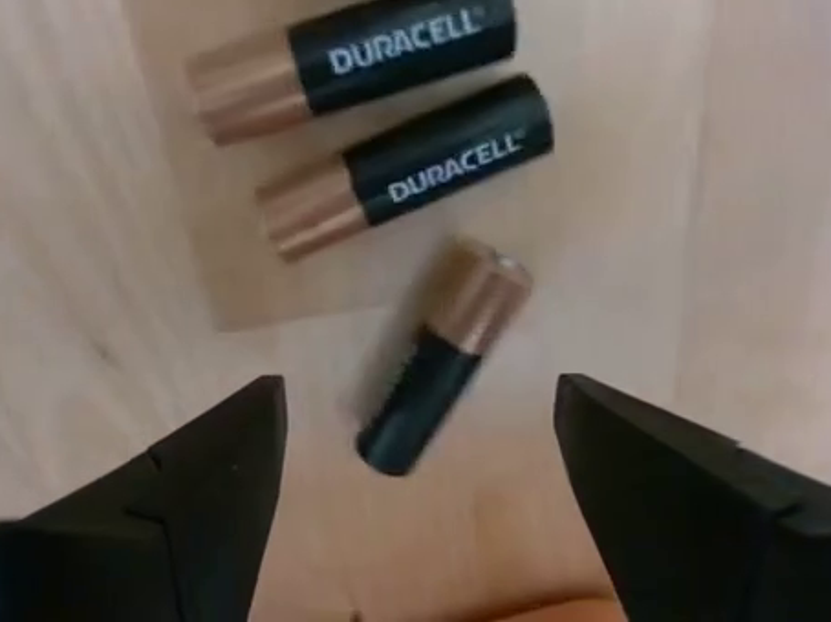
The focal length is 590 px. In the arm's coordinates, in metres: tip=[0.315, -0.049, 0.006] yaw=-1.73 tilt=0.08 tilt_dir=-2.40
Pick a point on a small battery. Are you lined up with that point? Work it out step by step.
Small battery: at (487, 282)
Spot straight below the gripper: (421, 391)
Error right in the image ≈ 0.011 m
Error up in the image ≈ 0.021 m
Image right, in the arm's axes = (cos(yaw), sin(yaw)) = (cos(-1.73), sin(-1.73)) = (-0.159, -0.987)
Image up, in the arm's axes = (-sin(yaw), cos(yaw)) = (0.987, -0.159)
Move = error right · image right + error up · image up = 0.011 · (-0.159, -0.987) + 0.021 · (0.987, -0.159) = (0.019, -0.014) m
New position = tip + move = (0.315, -0.049) + (0.019, -0.014) = (0.334, -0.063) m
Length of the move = √(0.019² + (-0.014)²) = 0.024 m
Lined up (within 0.02 m)? 0.024 ≥ 0.02, so no
